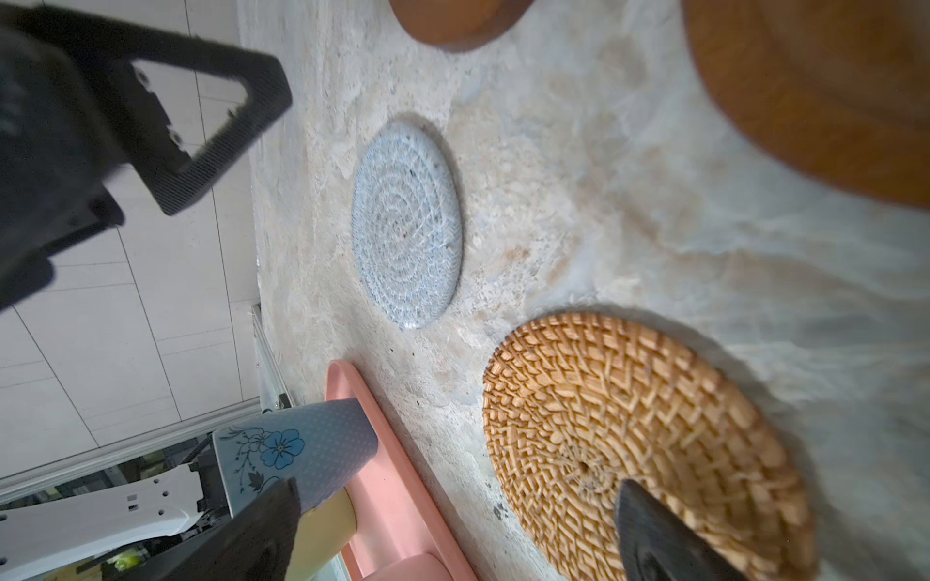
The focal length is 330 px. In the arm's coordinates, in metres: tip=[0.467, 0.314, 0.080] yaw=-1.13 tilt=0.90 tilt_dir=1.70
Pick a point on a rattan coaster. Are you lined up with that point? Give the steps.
Rattan coaster: at (605, 404)
Going straight down, the gripper lands at: (548, 430)
Offset right in the image ≈ 0.021 m
Offset up in the image ≈ 0.019 m
Image right, in the arm's axes = (cos(yaw), sin(yaw)) = (cos(-1.13), sin(-1.13)) = (0.427, -0.904)
Image up, in the arm's axes = (-sin(yaw), cos(yaw)) = (0.904, 0.427)
Move = offset right × image right + offset up × image up = 0.021 × (0.427, -0.904) + 0.019 × (0.904, 0.427) = (0.026, -0.011) m
Goal = tip + move = (0.467, 0.314) + (0.026, -0.011) = (0.493, 0.303) m
Distance to move = √(0.026² + (-0.011)²) = 0.028 m
Lined up (within 0.02 m)? 0.028 ≥ 0.02, so no
